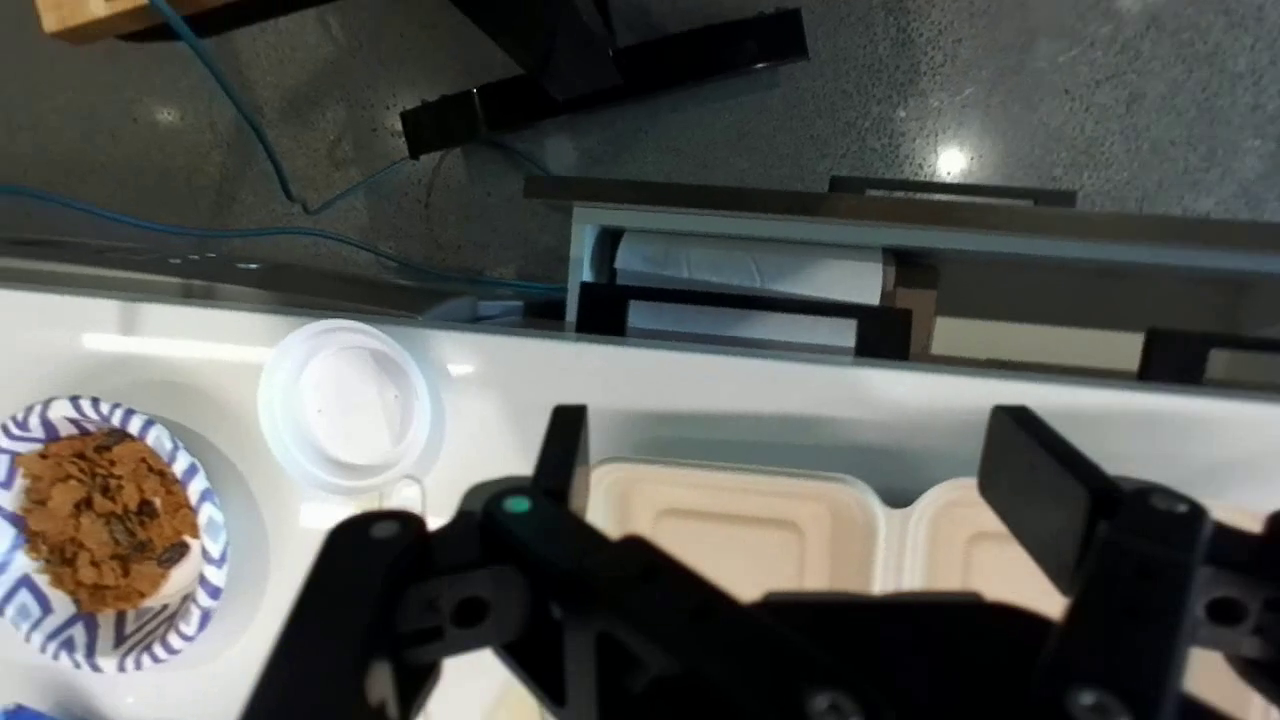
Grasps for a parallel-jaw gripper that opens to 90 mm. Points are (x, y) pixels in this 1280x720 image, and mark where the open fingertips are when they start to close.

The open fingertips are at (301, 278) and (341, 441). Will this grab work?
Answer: No

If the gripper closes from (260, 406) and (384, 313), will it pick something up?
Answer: Yes

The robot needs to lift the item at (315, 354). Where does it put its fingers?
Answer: [[250, 335], [336, 422]]

